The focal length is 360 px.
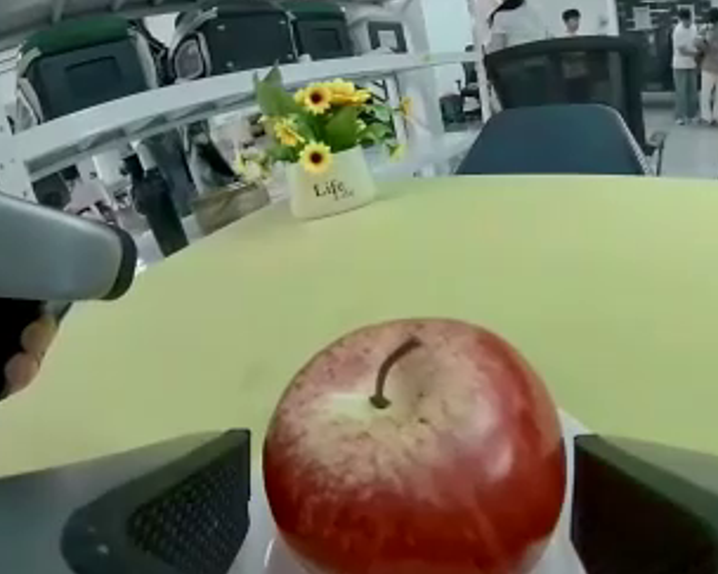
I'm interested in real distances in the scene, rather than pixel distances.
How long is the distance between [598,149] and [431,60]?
1.02 meters

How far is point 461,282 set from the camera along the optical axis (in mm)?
255

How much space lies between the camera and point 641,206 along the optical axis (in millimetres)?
283

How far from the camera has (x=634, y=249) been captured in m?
0.23

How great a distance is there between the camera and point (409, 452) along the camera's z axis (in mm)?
65

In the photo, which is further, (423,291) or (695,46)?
(695,46)

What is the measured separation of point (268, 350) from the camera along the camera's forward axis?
0.796 feet

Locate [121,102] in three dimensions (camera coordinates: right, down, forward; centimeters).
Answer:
(-47.5, -35.2, 59.2)

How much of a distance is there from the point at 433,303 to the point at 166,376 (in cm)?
20.1

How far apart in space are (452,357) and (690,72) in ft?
19.27

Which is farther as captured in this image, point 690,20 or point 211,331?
point 690,20

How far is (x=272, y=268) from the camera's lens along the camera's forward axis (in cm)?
36.8

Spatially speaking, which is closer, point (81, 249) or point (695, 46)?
point (81, 249)

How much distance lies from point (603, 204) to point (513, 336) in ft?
0.74

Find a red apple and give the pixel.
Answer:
(416, 464)

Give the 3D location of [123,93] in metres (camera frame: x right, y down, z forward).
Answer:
(-0.550, -0.432, 0.687)

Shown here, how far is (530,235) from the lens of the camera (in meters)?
0.29

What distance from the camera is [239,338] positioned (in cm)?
26.6
